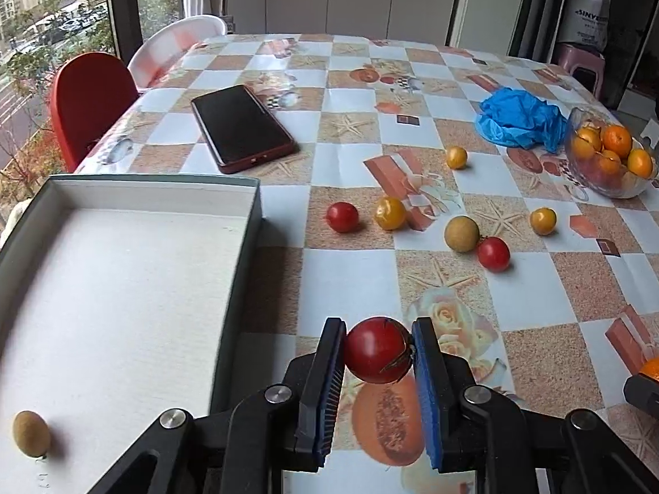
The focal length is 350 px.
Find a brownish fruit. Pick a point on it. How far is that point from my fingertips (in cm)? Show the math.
Where the fingertips would meet: at (378, 329), depth ≈ 13.1 cm
Brownish fruit: at (461, 232), depth ≈ 23.3 cm
Forward = object depth − fingertip depth = 23.3 − 13.1 = 10.2 cm
Right of the fingertips ≈ 5.6 cm
Down from the fingertips ≈ -3.8 cm
Total distance = √(forward² + right² + down²) = √(10.2² + 5.6² + (-3.8)²) = 12.2 cm
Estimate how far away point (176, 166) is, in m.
0.277
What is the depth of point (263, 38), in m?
0.528
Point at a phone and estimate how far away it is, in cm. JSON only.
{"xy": [241, 130], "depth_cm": 30.9}
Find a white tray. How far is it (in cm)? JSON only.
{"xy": [106, 317], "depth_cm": 16.7}
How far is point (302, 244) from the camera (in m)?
0.235
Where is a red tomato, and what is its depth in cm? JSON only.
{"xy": [376, 347], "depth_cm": 10.4}
